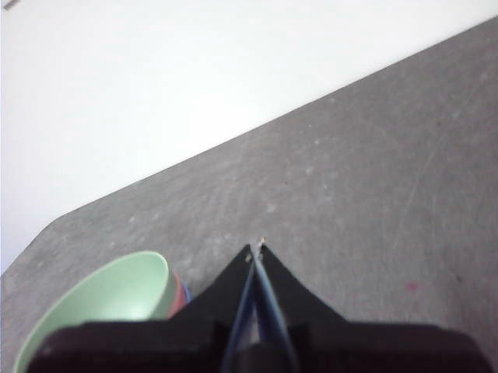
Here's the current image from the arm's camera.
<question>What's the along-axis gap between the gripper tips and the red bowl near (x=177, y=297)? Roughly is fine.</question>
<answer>about 14 centimetres</answer>
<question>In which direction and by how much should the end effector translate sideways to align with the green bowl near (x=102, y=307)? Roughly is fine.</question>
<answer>left by 17 centimetres</answer>
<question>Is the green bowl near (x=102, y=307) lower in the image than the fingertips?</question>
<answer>yes</answer>
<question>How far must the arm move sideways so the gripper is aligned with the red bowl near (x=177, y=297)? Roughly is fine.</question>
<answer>left by 7 centimetres</answer>
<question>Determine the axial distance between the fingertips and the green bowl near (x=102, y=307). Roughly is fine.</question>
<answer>about 20 centimetres</answer>
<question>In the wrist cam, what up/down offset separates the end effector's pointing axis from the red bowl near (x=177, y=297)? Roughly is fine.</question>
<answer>down by 13 centimetres</answer>
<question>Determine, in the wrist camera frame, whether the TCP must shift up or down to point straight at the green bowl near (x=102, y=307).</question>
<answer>down</answer>
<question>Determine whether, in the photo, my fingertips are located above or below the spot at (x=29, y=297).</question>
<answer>above</answer>
